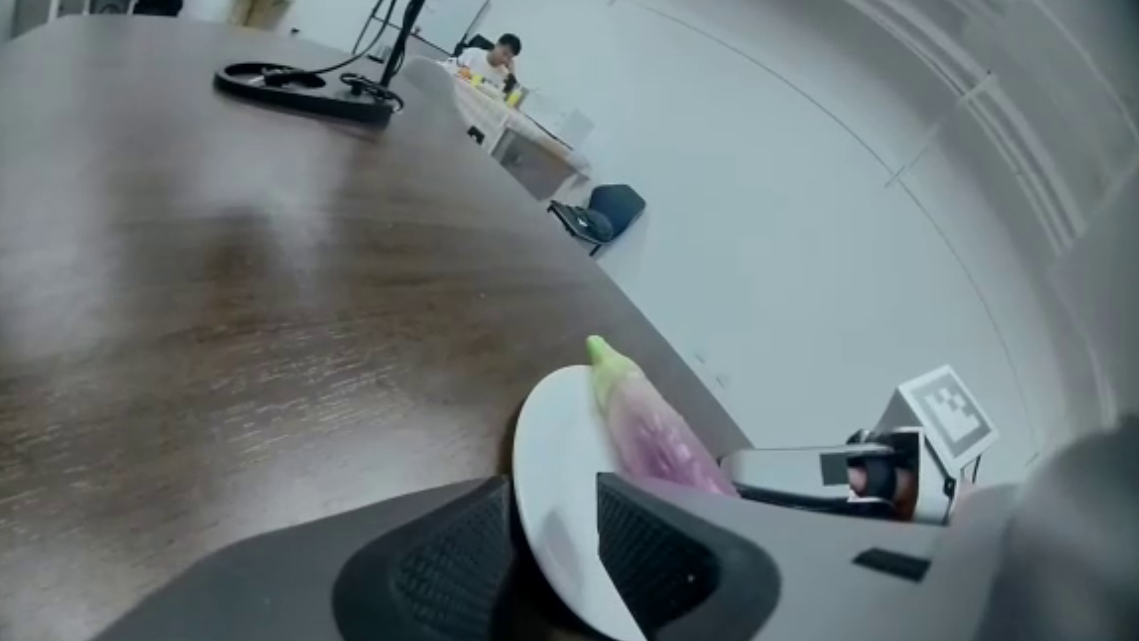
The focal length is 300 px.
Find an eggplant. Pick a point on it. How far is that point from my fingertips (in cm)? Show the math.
Where the fingertips would meet: at (573, 469), depth ≈ 11.0 cm
Eggplant: at (665, 443), depth ≈ 13.2 cm
Forward = object depth - fingertip depth = 13.2 - 11.0 = 2.2 cm
Right of the fingertips ≈ 4.5 cm
Down from the fingertips ≈ 0.0 cm
Total distance = √(forward² + right² + down²) = √(2.2² + 4.5² + 0.0²) = 5.0 cm
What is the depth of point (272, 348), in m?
0.091
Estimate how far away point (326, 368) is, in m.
0.102
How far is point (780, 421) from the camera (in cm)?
171.8
